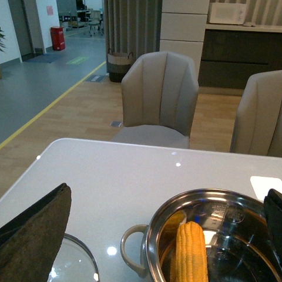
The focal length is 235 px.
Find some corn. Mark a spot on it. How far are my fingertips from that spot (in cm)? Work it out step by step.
Where the fingertips would meet: at (165, 194), depth ≈ 10.2 cm
Corn: at (191, 252), depth ≈ 34.0 cm
Forward = object depth − fingertip depth = 34.0 − 10.2 = 23.8 cm
Right of the fingertips ≈ 5.8 cm
Down from the fingertips ≈ 13.5 cm
Distance = √(forward² + right² + down²) = √(23.8² + 5.8² + 13.5²) = 28.0 cm
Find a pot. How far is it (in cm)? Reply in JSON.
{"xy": [151, 226], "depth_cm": 34.8}
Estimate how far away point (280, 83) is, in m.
1.105
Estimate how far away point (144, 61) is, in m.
1.443
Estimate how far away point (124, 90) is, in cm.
145.4
